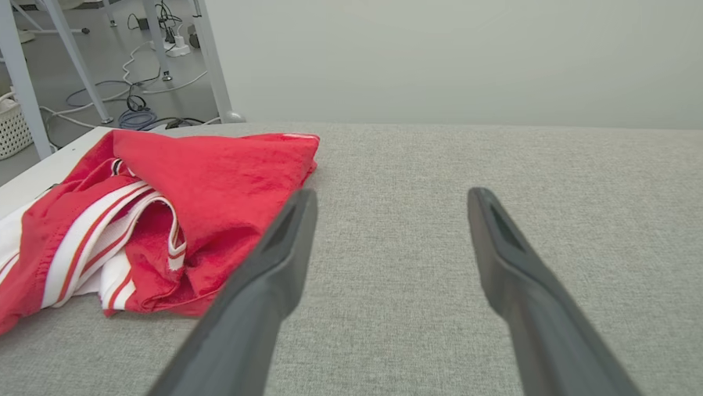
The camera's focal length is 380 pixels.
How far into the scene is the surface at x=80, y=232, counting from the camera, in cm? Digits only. 25.8
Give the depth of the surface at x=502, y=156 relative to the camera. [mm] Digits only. 377
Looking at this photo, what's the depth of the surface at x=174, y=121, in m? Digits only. 1.151
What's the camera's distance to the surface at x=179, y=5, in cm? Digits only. 231.3
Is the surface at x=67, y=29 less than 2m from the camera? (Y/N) Y
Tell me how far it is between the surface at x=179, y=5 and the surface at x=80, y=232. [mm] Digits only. 2541
